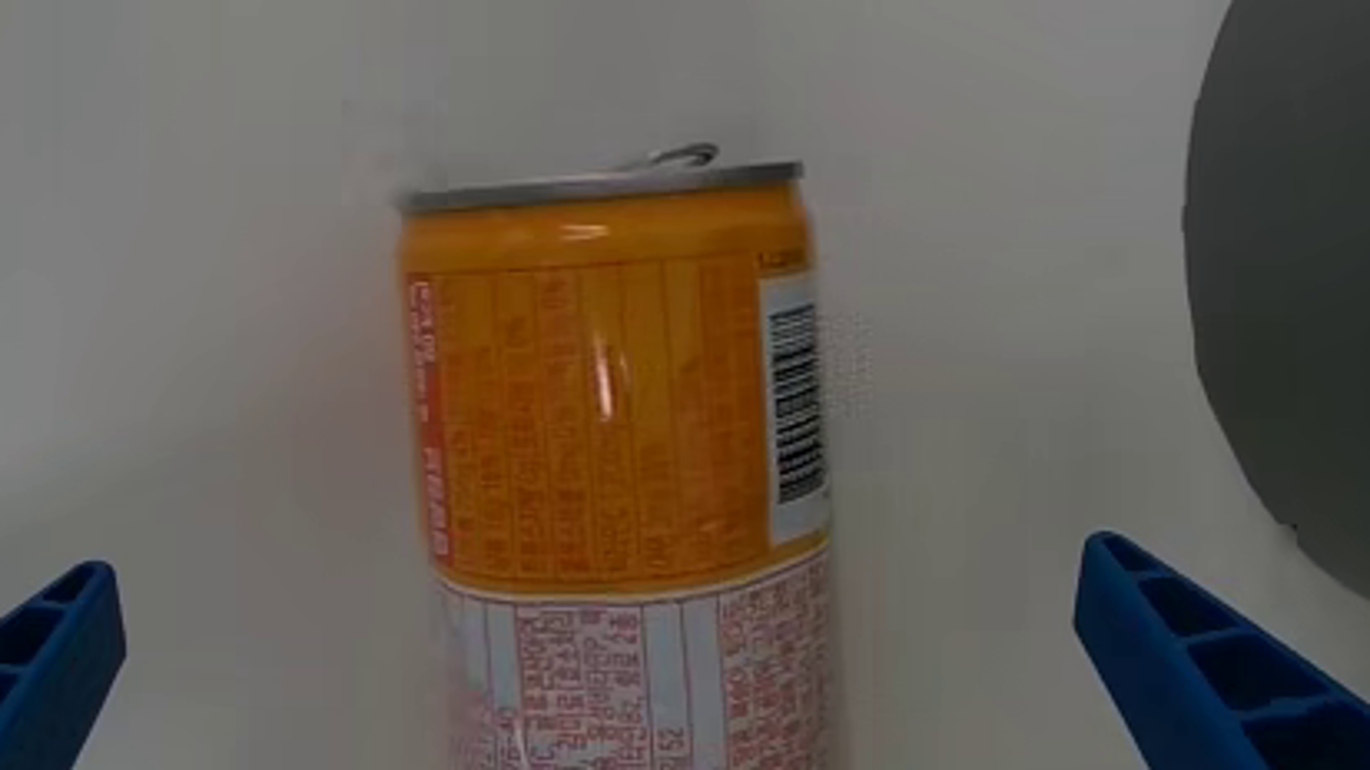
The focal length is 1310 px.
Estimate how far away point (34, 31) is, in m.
0.17
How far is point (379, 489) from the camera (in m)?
0.18
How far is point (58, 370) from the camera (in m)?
0.17
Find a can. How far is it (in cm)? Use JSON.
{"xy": [621, 446], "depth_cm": 14.0}
